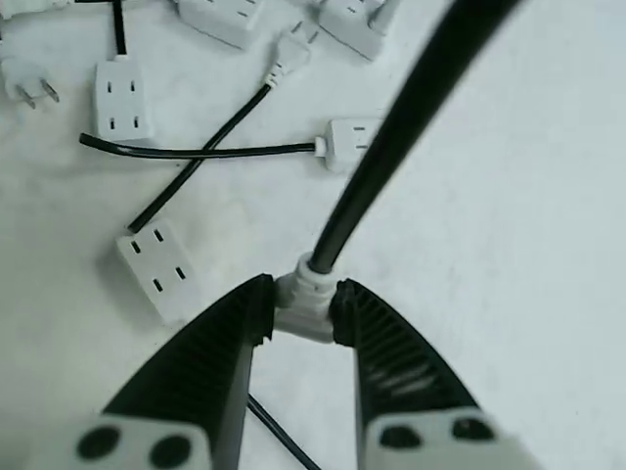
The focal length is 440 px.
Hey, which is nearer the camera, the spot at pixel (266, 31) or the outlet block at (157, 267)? Of the spot at pixel (266, 31) and the outlet block at (157, 267), the camera is closer to the outlet block at (157, 267).
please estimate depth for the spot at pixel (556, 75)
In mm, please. From the viewpoint of this photo, the spot at pixel (556, 75) is 333 mm away.
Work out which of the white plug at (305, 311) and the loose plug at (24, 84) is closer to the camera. When the white plug at (305, 311) and the loose plug at (24, 84) are compared by distance to the camera, the closer is the white plug.
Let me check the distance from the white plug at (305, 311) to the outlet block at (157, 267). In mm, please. The vector from the white plug at (305, 311) to the outlet block at (157, 267) has a length of 133 mm.
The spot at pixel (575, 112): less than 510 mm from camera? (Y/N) Y
